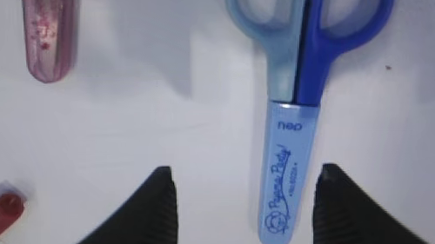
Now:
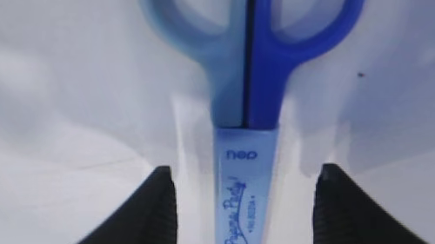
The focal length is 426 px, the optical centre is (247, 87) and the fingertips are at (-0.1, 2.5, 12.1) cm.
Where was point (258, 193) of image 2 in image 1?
[300, 161]
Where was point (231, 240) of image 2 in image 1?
[274, 202]
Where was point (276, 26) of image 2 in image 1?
[324, 24]
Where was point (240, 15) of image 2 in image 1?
[298, 15]
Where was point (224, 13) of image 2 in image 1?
[287, 13]
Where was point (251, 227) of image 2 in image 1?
[292, 192]
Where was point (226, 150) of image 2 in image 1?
[278, 121]
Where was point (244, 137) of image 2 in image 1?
[292, 111]
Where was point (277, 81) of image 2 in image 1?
[321, 68]
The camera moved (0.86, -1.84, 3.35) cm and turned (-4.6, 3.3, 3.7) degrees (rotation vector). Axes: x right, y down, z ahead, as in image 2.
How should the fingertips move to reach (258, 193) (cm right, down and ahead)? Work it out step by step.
Match in image 1: (300, 161)
Lens distortion: small
Without the rotation = (300, 161) rotated by (4.6, -3.3, -3.7) degrees = (278, 123)
Disparity in y = 123 - 193 = -70 px
Pixels from centre = 123 - 87 = 36 px
Depth = (focal length * move down - pixels from centre * move ahead) / disparity = (426 * (-1.84) - 36 * 3.35) / (-70) = (-783.84 - 120.6) / (-70) = -904.44 / (-70) = 12.9 cm
Right of the camera = (x - centre x) * depth / focal length = (258 - 247) * 12.9 / 426 = 0.3 cm
Down from the camera = (y - centre y) * depth / focal length = (193 - 87) * 12.9 / 426 = 3.2 cm
From the fingertips = (right, down, depth) - fingertips = (0.3, 3.2, 12.9) - (-0.1, 2.5, 12.1) = (0.4, 0.7, 0.8) cm
Between the fingers? yes
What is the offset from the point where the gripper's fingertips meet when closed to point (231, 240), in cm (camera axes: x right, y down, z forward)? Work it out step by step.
Match in image 1: (274, 202)
Lens distortion: small
Without the rotation = (274, 202) rotated by (4.6, -3.3, -3.7) degrees = (255, 165)
Disparity in y = 165 - 240 = -75 px
Pixels from centre = 165 - 87 = 78 px
Depth = (focal length * move down - pixels from centre * move ahead) / disparity = (426 * (-1.84) - 78 * 3.35) / (-75) = (-783.84 - 261.3) / (-75) = -1045.14 / (-75) = 13.9 cm
Right of the camera = (x - centre x) * depth / focal length = (231 - 247) * 13.9 / 426 = -0.5 cm
Down from the camera = (y - centre y) * depth / focal length = (240 - 87) * 13.9 / 426 = 5.0 cm
From the fingertips = (right, down, depth) - fingertips = (-0.5, 5.0, 13.9) - (-0.1, 2.5, 12.1) = (-0.4, 2.5, 1.8) cm
Between the fingers? no
